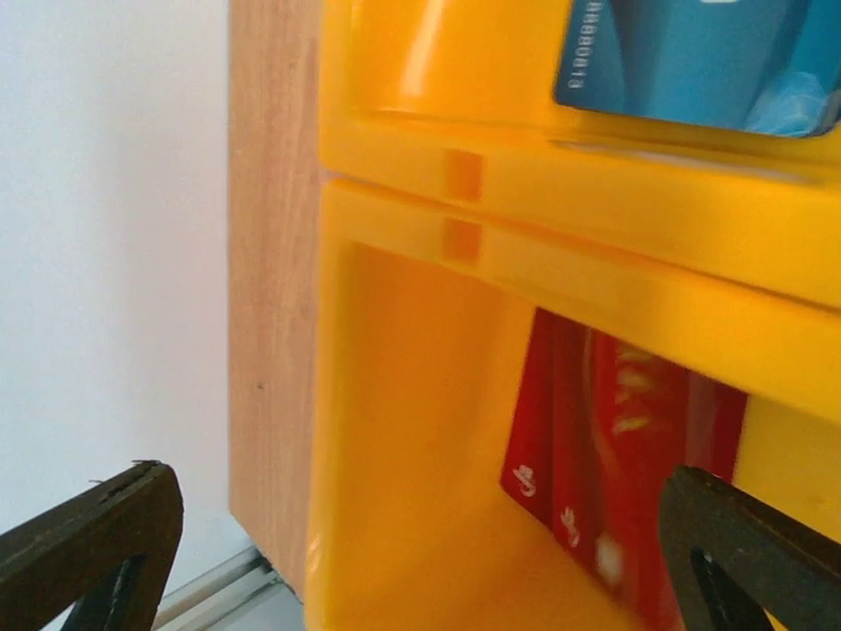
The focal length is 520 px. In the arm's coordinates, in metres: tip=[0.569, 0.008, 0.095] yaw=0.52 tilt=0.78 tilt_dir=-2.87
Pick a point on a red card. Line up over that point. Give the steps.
Red card: pixel (619, 485)
Going straight down, the gripper lands at: (585, 390)
Offset right in the image ≈ 0.012 m
Offset up in the image ≈ -0.025 m
Image right, in the arm's axes = (cos(yaw), sin(yaw)) = (cos(0.52), sin(0.52)) = (0.868, 0.497)
Image up, in the arm's axes = (-sin(yaw), cos(yaw)) = (-0.497, 0.868)
Move = offset right × image right + offset up × image up = 0.012 × (0.868, 0.497) + (-0.025) × (-0.497, 0.868) = (0.023, -0.016) m
New position = tip + move = (0.569, 0.008) + (0.023, -0.016) = (0.592, -0.008) m
Distance to move = √(0.023² + (-0.016)²) = 0.028 m
Already lined up (within 0.02 m)? 0.028 ≥ 0.02, so no
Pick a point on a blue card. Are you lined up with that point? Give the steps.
Blue card: pixel (697, 53)
Going straight down, the gripper lands at: (585, 390)
Offset right in the image ≈ 0.019 m
Offset up in the image ≈ 0.080 m
Image right, in the arm's axes = (cos(yaw), sin(yaw)) = (cos(0.52), sin(0.52)) = (0.868, 0.497)
Image up, in the arm's axes = (-sin(yaw), cos(yaw)) = (-0.497, 0.868)
Move = offset right × image right + offset up × image up = 0.019 × (0.868, 0.497) + 0.080 × (-0.497, 0.868) = (-0.023, 0.079) m
New position = tip + move = (0.569, 0.008) + (-0.023, 0.079) = (0.546, 0.087) m
Distance to move = √((-0.023)² + 0.079²) = 0.082 m
Lined up (within 0.02 m)? 0.082 ≥ 0.02, so no
